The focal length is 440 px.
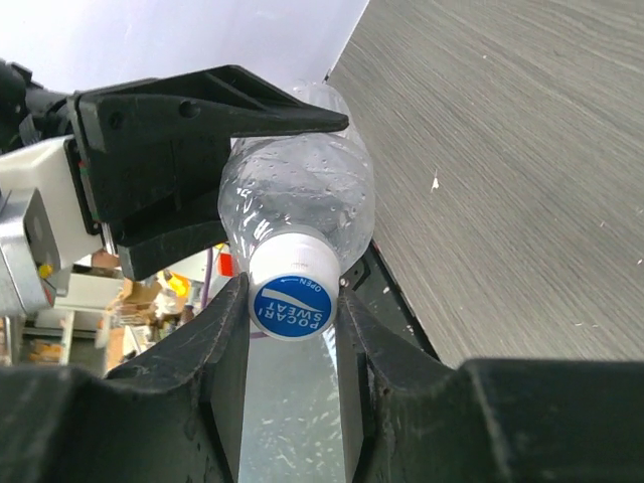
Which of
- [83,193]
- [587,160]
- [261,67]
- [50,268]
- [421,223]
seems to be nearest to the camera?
[50,268]

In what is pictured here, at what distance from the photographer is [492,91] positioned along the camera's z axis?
1.325 ft

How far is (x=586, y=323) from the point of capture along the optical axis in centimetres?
30.2

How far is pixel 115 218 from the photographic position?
0.205m

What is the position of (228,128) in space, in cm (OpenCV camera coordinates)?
(-4.5, -5.4, 20.5)

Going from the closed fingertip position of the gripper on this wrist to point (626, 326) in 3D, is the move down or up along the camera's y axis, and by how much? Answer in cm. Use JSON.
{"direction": "down", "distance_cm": 3.7}

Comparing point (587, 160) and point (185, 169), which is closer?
point (185, 169)

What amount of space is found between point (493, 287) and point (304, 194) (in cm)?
24.7

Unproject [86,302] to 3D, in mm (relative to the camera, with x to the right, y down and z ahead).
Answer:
(-2202, 566, 3938)

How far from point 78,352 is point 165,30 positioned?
12.646 ft

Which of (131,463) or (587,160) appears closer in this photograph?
(131,463)

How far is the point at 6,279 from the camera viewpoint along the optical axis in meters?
0.158

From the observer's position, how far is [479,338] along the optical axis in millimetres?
369

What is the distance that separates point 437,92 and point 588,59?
0.156 metres

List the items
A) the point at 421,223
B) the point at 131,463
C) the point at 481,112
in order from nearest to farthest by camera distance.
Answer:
the point at 131,463 < the point at 481,112 < the point at 421,223

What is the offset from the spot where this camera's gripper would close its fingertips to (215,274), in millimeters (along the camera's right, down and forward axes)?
(-220, 53, 780)

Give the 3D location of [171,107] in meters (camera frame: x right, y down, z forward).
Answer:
(-0.067, -0.060, 0.191)

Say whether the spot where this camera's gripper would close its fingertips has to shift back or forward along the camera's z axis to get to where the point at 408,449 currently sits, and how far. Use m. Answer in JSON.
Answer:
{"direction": "back", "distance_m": 0.092}

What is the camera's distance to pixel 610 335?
11.35 inches

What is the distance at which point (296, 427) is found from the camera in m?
0.567

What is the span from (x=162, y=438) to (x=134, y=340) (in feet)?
10.087

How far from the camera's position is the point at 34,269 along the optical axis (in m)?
0.161

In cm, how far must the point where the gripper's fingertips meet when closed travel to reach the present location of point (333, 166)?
6.9

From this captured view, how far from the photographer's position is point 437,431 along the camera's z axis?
0.163 feet

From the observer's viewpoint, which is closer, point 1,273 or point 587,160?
point 1,273

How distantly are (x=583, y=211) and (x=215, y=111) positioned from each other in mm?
266

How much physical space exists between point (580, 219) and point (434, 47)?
0.865 feet
